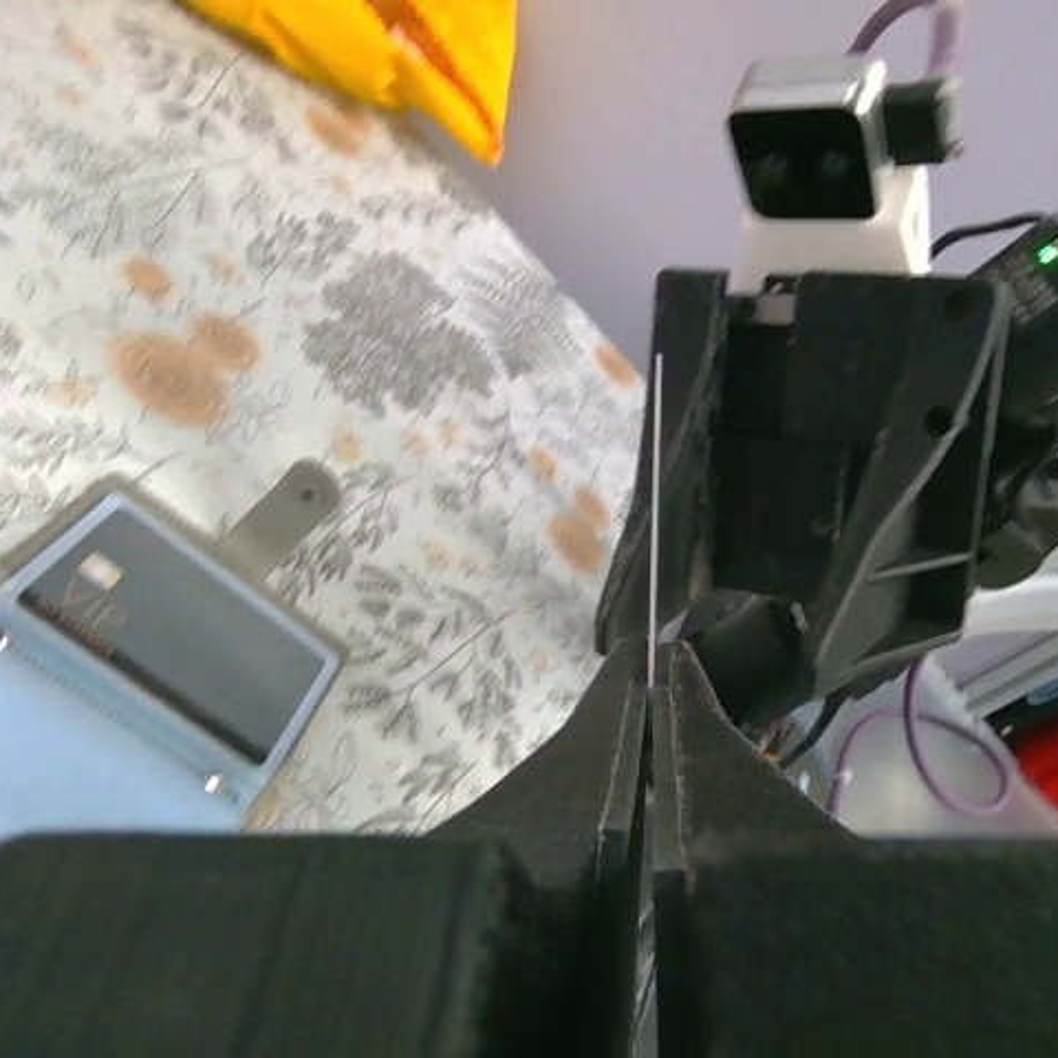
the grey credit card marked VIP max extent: 3.4 inches.
